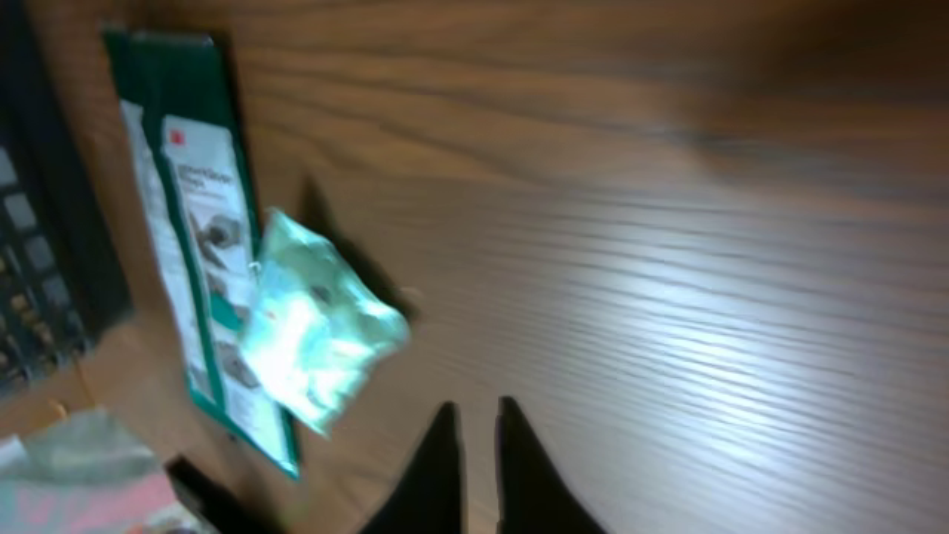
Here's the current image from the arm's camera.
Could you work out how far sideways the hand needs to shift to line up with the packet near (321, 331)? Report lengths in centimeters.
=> 6.7 cm to the left
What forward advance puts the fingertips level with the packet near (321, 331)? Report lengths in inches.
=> roughly 4.3 in
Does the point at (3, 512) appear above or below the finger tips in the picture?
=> below
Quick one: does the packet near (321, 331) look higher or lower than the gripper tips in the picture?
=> higher
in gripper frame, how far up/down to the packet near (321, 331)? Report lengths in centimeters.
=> 4.5 cm down
